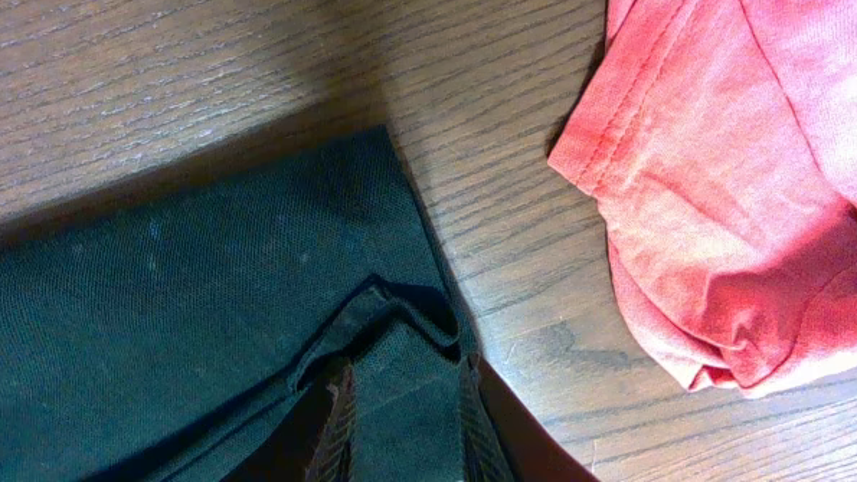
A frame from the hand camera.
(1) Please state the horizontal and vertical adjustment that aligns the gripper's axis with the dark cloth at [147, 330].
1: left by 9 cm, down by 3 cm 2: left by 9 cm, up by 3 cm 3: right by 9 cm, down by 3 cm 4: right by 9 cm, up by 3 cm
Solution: 1
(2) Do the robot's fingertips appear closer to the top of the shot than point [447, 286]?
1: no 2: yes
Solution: 1
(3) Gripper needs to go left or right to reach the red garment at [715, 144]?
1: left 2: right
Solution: 2
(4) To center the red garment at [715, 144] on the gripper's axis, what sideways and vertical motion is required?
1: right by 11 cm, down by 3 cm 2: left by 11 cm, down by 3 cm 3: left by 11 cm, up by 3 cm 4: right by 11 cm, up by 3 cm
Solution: 4
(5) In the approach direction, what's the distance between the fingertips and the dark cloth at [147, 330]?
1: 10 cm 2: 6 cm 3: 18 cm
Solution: 2
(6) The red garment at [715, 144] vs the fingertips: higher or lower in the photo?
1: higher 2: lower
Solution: 1
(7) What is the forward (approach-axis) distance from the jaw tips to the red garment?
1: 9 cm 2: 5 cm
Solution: 1
